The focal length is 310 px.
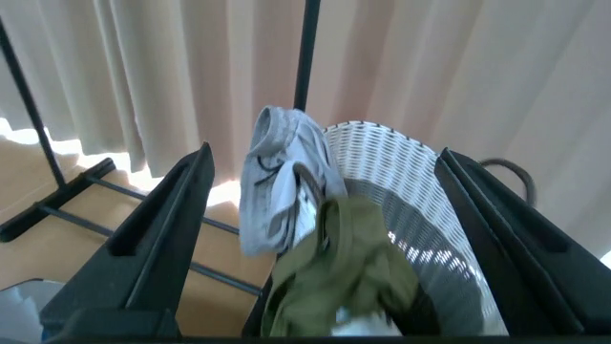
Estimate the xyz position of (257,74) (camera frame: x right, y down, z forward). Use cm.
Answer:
(-10.6, -22.9, 71.6)

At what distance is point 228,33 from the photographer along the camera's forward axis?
0.673 m

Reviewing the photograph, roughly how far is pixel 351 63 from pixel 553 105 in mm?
406

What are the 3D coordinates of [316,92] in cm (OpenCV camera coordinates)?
(3.0, -18.7, 71.8)

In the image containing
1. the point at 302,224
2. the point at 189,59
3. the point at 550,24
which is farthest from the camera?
the point at 189,59

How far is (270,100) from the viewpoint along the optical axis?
75.8cm

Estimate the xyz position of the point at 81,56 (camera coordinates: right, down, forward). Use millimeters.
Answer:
(-546, -287, 756)

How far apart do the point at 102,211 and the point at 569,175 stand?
1.164 m

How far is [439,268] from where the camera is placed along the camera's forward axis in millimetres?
600

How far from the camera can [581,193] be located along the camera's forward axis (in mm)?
680

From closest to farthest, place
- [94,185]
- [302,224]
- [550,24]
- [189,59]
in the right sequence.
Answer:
[302,224]
[550,24]
[189,59]
[94,185]

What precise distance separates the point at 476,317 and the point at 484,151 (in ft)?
1.257

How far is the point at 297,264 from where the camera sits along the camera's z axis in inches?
13.36

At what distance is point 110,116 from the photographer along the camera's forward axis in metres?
0.874

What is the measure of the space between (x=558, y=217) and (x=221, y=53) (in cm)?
87.5

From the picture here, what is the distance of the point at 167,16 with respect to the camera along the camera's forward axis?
0.667m

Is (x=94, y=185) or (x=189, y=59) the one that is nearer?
(x=189, y=59)

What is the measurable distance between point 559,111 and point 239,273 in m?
0.790

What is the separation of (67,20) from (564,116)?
1090 millimetres

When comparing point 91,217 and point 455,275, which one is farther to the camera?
point 91,217

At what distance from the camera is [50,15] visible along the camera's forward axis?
0.689 m

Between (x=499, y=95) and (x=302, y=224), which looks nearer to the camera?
(x=302, y=224)

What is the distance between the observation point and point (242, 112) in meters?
0.789
